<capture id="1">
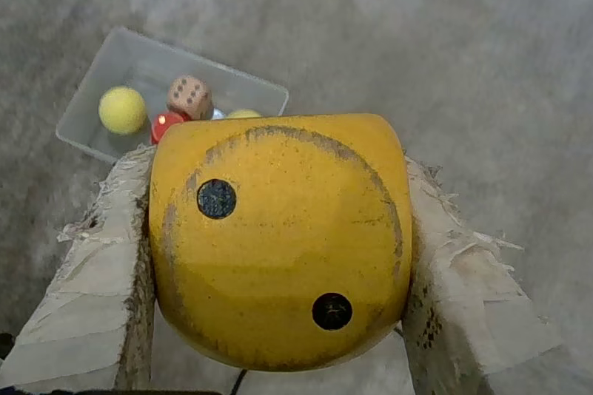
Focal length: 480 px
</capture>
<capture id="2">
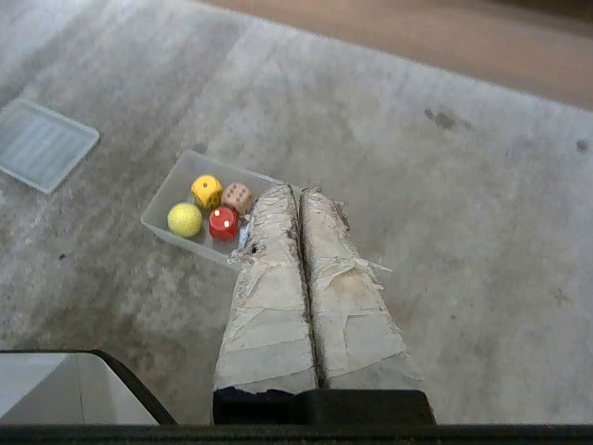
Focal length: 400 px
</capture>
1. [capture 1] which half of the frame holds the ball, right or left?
left
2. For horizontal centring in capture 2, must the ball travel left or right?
right
